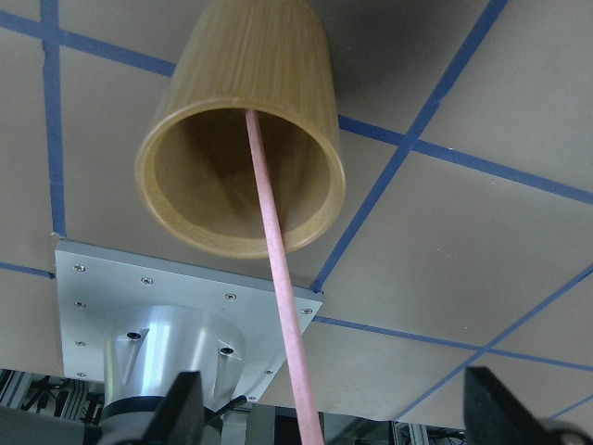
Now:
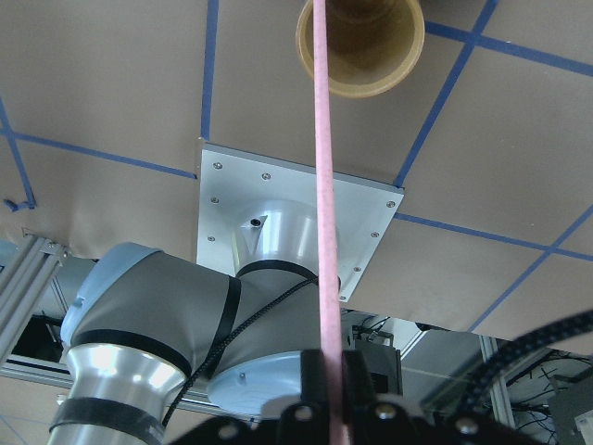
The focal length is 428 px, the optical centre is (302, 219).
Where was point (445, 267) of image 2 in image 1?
[369, 366]
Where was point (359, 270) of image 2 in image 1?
[271, 373]
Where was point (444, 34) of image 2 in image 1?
[373, 135]
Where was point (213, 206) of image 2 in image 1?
[79, 310]
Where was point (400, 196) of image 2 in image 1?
[319, 303]
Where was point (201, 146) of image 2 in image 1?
[55, 244]
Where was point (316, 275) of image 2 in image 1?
[212, 404]
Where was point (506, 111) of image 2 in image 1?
[444, 220]
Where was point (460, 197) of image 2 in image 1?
[387, 302]
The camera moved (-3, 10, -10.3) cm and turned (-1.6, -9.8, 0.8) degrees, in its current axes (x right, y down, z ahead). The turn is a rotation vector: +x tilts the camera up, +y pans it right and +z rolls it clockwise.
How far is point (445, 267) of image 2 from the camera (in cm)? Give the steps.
Same point in image 1: (369, 366)
Lens distortion: small
Corrected for the turn = (369, 366) rotated by (1.6, 9.8, -0.8) degrees = (448, 357)
Shift in y = 357 - 267 = 90 px
Pixels from centre = 357 - 219 = 138 px
Depth = (focal length * move down - pixels from centre * move ahead) / shift = (428 * 10 - 138 * (-10.3)) / 90 = (4280 - (-1421.4)) / 90 = 5701.4 / 90 = 63.3 cm
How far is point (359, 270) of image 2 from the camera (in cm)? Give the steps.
Same point in image 1: (271, 373)
Lens distortion: small
Corrected for the turn = (271, 373) rotated by (1.6, 9.8, -0.8) degrees = (346, 360)
Shift in y = 360 - 270 = 90 px
Pixels from centre = 360 - 219 = 141 px
Depth = (focal length * move down - pixels from centre * move ahead) / shift = (428 * 10 - 141 * (-10.3)) / 90 = (4280 - (-1452.3)) / 90 = 5732.3 / 90 = 63.7 cm
